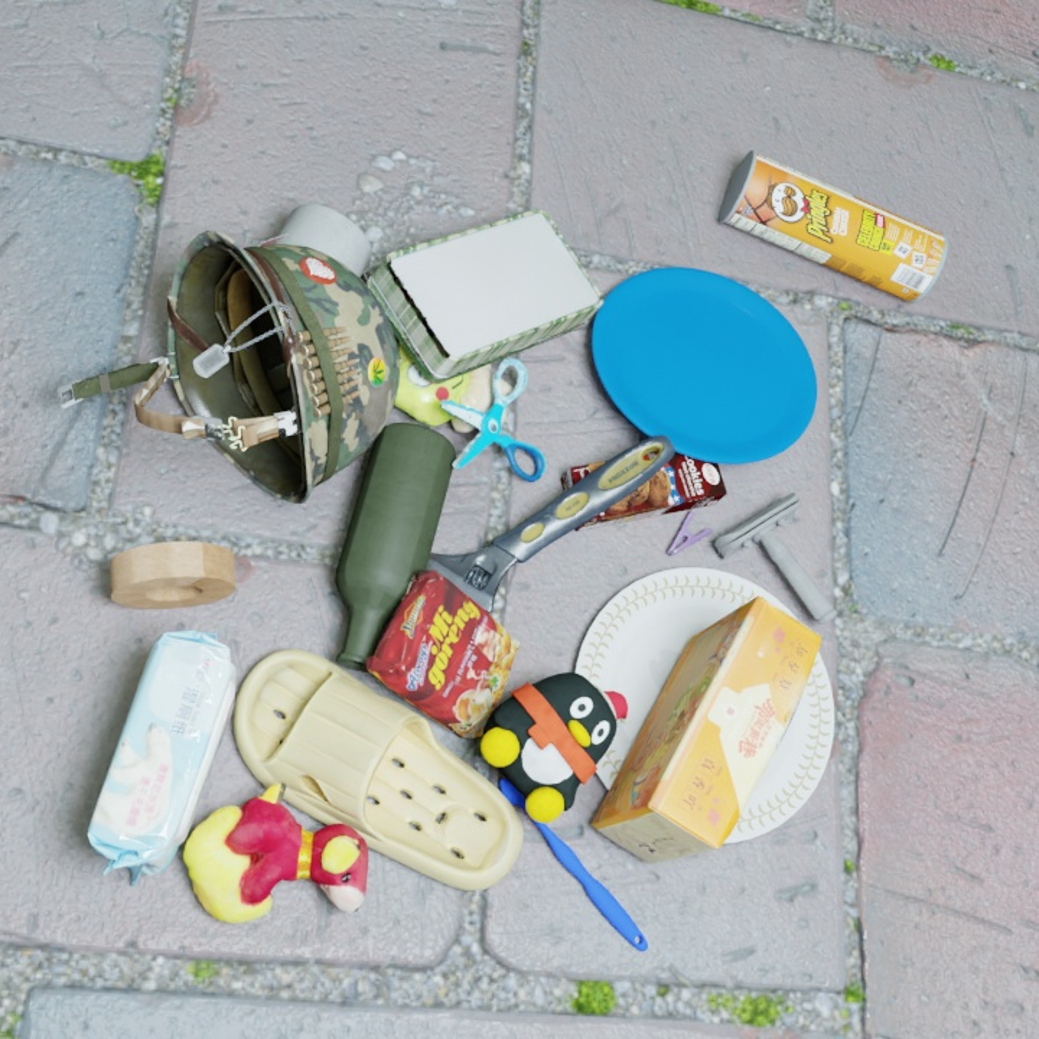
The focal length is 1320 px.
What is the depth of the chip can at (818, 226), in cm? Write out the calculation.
Edge pixels: (728, 184), (937, 275)
Actual size across the line of sight ~ 22.8 cm
Apparent size = sqrt((937 - 728)**2 + (275 - 184)**2) = 228 px
Distance from the camera = focal length * actual size / apparent size = 1320 * 22.8 / 228 = 132.0 cm
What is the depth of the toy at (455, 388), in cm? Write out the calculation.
Edge pixels: (397, 385), (492, 401)
Actual size across the line of sight ~ 8.5 cm
Apparent size = sqrt((492 - 397)**2 + (401 - 385)**2) = 96 px
Distance from the camera = focal length * actual size / apparent size = 1320 * 8.5 / 96 = 116.9 cm
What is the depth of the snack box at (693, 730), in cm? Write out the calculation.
Edge pixels: (778, 607), (644, 860)
Actual size across the line of sight ~ 23.0 cm
Apparent size = sqrt((778 - 644)**2 + (860 - 607)**2) = 286 px
Distance from the camera = focal length * actual size / apparent size = 1320 * 23.0 / 286 = 106.2 cm
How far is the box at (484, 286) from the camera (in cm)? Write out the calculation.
Edge pixels: (392, 327), (574, 254)
Actual size across the line of sight ~ 17.5 cm
Apparent size = sqrt((574 - 392)**2 + (327 - 254)**2) = 196 px
Distance from the camera = focal length * actual size / apparent size = 1320 * 17.5 / 196 = 117.9 cm
